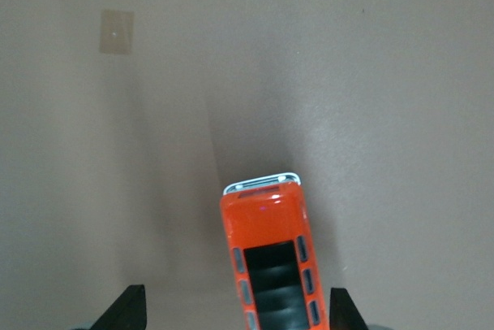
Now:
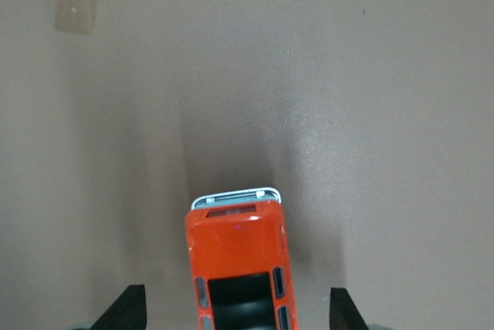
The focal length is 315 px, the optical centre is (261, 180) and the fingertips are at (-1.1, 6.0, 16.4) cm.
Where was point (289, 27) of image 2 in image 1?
[297, 31]
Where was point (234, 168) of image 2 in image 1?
[258, 158]
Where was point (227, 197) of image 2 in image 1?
[253, 183]
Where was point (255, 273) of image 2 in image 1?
[282, 242]
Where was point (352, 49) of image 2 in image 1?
[355, 45]
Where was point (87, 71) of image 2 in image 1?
[127, 85]
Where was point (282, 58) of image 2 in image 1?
[293, 58]
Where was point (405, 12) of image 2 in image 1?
[401, 8]
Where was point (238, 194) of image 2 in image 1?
[263, 180]
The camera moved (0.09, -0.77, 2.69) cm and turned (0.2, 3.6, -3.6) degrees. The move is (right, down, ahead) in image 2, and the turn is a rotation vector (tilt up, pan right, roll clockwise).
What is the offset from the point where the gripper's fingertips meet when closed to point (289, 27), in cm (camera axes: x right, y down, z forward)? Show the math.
Match in image 1: (297, 31)
Lens distortion: small
Without the rotation = (297, 31) rotated by (-0.2, -3.6, 3.6) degrees = (286, 35)
Shift in y = 35 - 27 = 8 px, too small to triangulate
Depth by eye ~ 18.1 cm
Right of the camera = (x - centre x) * depth / focal length = (289 - 261) * 18.1 / 315 = 1.6 cm
Down from the camera = (y - centre y) * depth / focal length = (27 - 180) * 18.1 / 315 = -8.8 cm
Offset = (right, down, depth) - fingertips = (1.6, -8.8, 18.1) - (-1.1, 6.0, 16.4) = (2.7, -14.8, 1.7) cm
Between the fingers? no
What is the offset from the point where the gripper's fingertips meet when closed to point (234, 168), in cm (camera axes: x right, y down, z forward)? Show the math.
Match in image 1: (258, 158)
Lens distortion: small
Without the rotation = (258, 158) rotated by (-0.2, -3.6, 3.6) degrees = (240, 158)
Shift in y = 158 - 168 = -10 px
Pixels from centre = 158 - 180 = -22 px
Depth = (focal length * move down - pixels from centre * move ahead) / shift = (315 * (-0.77) - (-22) * 2.69) / (-10) = (-242.55 - (-59.18)) / (-10) = -183.37 / (-10) = 18.3 cm
Right of the camera = (x - centre x) * depth / focal length = (234 - 261) * 18.3 / 315 = -1.6 cm
Down from the camera = (y - centre y) * depth / focal length = (168 - 180) * 18.3 / 315 = -0.7 cm
Offset = (right, down, depth) - fingertips = (-1.6, -0.7, 18.3) - (-1.1, 6.0, 16.4) = (-0.5, -6.7, 1.9) cm
Between the fingers? no
